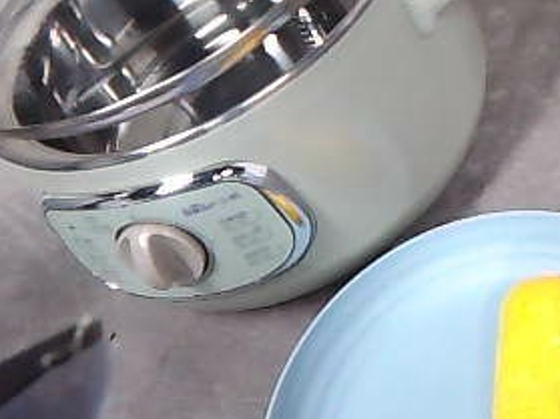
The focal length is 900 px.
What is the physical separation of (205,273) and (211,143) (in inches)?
2.73

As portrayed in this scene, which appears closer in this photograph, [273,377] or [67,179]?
[67,179]

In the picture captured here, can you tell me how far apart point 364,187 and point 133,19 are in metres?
0.199

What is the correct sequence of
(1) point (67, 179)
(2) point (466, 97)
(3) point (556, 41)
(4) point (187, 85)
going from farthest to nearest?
(3) point (556, 41)
(2) point (466, 97)
(1) point (67, 179)
(4) point (187, 85)

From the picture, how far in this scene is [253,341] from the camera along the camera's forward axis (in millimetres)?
472

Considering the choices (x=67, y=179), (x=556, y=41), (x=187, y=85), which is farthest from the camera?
(x=556, y=41)

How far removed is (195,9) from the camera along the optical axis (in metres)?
0.544

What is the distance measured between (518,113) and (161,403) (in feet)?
0.790

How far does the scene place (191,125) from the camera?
1.240 feet

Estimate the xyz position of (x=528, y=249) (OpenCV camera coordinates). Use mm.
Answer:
(115, 19, 410)

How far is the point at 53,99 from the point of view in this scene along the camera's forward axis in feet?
1.634

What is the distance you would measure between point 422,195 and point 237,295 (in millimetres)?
100

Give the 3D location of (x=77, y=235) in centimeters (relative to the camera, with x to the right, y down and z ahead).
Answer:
(-9.0, 1.1, 43.1)

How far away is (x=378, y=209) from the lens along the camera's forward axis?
0.422 m

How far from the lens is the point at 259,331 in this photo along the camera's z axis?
474mm

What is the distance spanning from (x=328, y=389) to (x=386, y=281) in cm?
5.6

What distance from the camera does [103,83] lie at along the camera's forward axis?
0.526 m

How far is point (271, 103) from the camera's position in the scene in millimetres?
371

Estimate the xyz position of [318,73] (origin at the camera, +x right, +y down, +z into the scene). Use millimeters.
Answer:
(15, -56, 372)

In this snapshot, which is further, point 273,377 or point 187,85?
point 273,377

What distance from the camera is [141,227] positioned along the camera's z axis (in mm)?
402

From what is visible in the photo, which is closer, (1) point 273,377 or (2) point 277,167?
(2) point 277,167

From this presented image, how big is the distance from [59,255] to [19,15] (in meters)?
0.152
